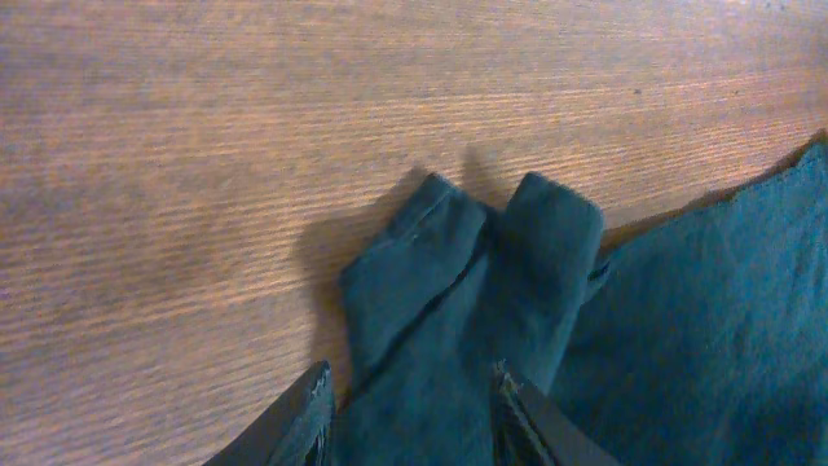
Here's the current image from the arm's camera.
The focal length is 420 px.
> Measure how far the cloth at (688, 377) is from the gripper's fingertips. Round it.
approx. 18 centimetres
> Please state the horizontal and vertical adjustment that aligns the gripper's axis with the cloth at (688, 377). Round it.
14 centimetres right / 8 centimetres down
